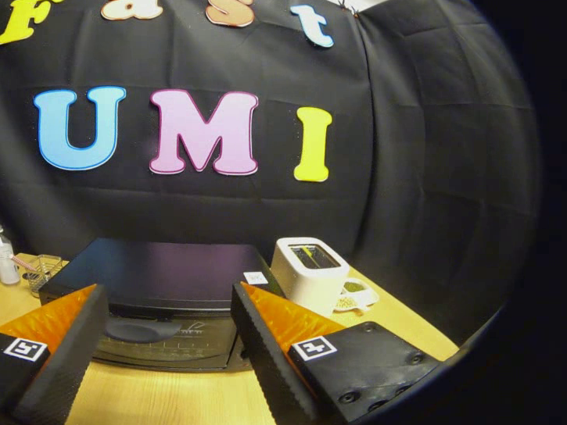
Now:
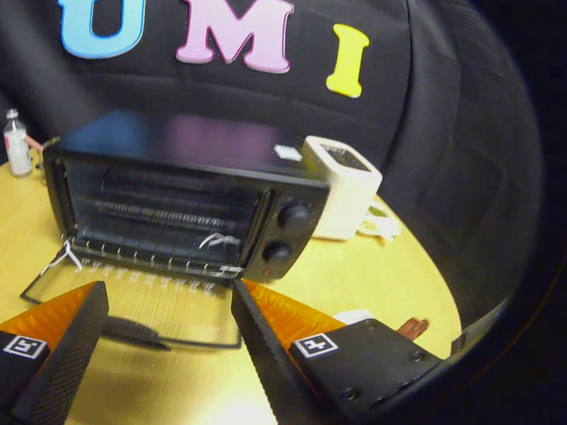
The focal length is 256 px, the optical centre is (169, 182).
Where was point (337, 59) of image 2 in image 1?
[302, 147]
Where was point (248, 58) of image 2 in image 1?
[217, 164]
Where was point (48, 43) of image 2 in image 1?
[27, 147]
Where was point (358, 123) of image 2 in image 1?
[327, 204]
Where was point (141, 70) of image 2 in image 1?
[117, 183]
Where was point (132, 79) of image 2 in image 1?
[109, 192]
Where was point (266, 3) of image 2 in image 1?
[232, 100]
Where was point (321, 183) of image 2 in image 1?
hidden
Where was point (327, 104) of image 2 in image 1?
[295, 195]
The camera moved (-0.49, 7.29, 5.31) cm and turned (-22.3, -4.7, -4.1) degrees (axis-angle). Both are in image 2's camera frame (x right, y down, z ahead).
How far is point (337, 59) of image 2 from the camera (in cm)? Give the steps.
Same point in image 1: (302, 147)
Lens distortion: too large to triangulate
Estimated depth ~ 62.6 cm
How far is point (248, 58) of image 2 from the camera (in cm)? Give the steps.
Same point in image 1: (217, 164)
Lens distortion: too large to triangulate
Estimated depth ~ 67.6 cm
